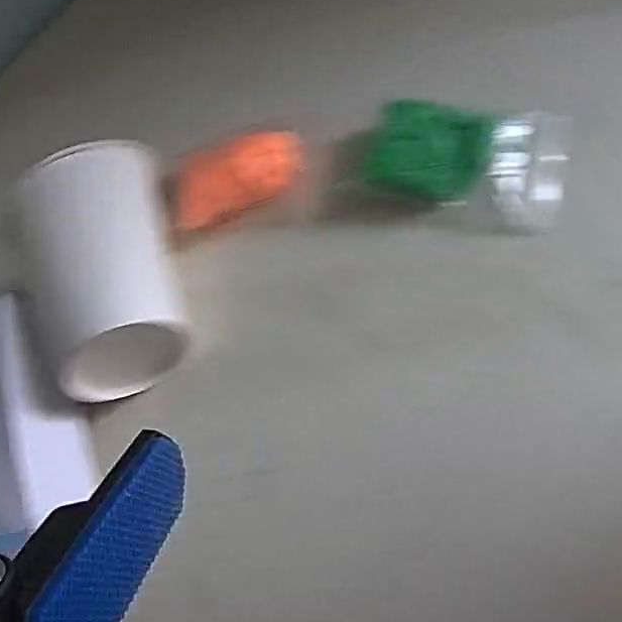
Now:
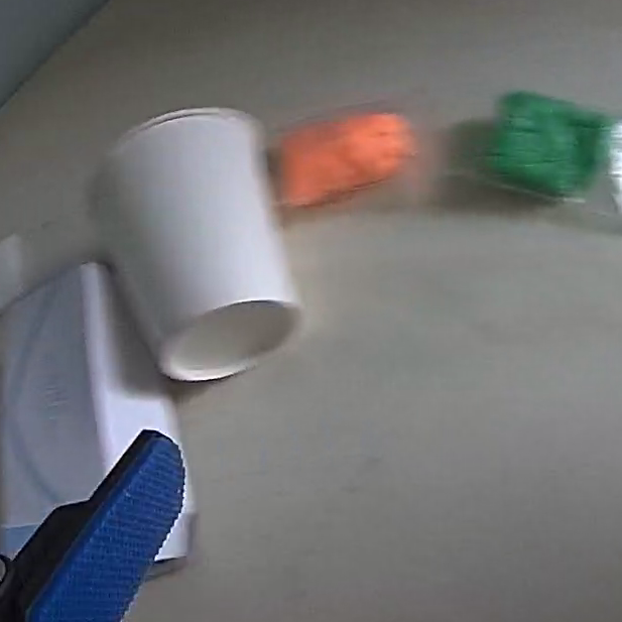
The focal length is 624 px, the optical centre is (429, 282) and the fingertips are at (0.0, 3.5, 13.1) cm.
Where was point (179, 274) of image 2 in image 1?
[72, 302]
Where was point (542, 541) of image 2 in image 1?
[431, 547]
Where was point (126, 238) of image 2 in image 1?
[31, 271]
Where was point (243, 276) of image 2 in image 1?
[132, 300]
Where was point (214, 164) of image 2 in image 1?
[106, 196]
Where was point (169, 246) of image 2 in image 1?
[64, 277]
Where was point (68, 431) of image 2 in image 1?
out of view
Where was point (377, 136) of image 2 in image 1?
[264, 155]
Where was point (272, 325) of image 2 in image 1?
[165, 345]
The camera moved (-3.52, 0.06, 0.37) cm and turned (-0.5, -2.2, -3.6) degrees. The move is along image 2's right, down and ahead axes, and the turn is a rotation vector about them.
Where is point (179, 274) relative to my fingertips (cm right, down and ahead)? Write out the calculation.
Match in image 1: (72, 302)
Lens distortion: too large to triangulate
Estimated depth ≈ 19.6 cm
Right of the camera ≈ -8.3 cm
Down from the camera ≈ -0.3 cm
From the fingertips = (right, down, depth) − fingertips = (-8.3, -0.3, 19.6) − (0.0, 3.5, 13.1) = (-8.3, -3.8, 6.5) cm
Between the fingers? no
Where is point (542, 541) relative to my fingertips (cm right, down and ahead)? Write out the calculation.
Match in image 1: (431, 547)
Lens distortion: too large to triangulate
Estimated depth ≈ 18.6 cm
Right of the camera ≈ 3.6 cm
Down from the camera ≈ 8.4 cm
From the fingertips = (right, down, depth) − fingertips = (3.6, 8.4, 18.6) − (0.0, 3.5, 13.1) = (3.6, 4.9, 5.5) cm
Between the fingers? no
